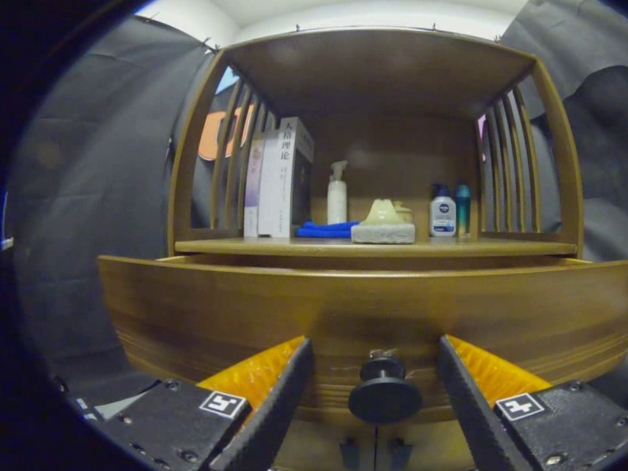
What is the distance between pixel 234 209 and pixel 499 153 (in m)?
0.57

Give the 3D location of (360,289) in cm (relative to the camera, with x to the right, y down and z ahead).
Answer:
(2.6, 3.6, 14.4)

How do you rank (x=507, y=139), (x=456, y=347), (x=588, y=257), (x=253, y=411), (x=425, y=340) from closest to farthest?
1. (x=253, y=411)
2. (x=456, y=347)
3. (x=425, y=340)
4. (x=507, y=139)
5. (x=588, y=257)

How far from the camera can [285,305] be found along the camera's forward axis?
155 mm

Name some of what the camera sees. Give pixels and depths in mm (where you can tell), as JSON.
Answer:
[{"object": "pump bottle", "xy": [338, 191], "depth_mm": 560}, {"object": "book", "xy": [287, 176], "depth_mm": 466}, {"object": "knob", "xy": [384, 390]}, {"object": "white bottle", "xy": [443, 213], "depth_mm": 525}, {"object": "drawer", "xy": [374, 317], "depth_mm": 143}, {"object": "blue cloth", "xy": [325, 230], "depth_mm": 463}]

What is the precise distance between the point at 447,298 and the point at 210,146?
1207 mm

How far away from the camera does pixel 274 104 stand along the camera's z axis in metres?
0.56

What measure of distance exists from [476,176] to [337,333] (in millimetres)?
598

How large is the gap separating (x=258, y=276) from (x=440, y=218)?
0.50m

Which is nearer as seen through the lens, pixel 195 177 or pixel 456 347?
pixel 456 347

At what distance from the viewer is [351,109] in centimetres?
57.6

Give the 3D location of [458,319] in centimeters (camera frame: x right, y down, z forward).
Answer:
(8.7, 6.1, 13.1)

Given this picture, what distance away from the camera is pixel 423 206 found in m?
0.56

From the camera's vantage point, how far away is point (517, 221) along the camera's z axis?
1.163 ft

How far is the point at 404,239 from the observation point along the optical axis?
25.7cm

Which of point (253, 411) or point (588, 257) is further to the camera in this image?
point (588, 257)

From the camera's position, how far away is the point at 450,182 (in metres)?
0.55

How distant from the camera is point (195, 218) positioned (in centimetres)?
107.8
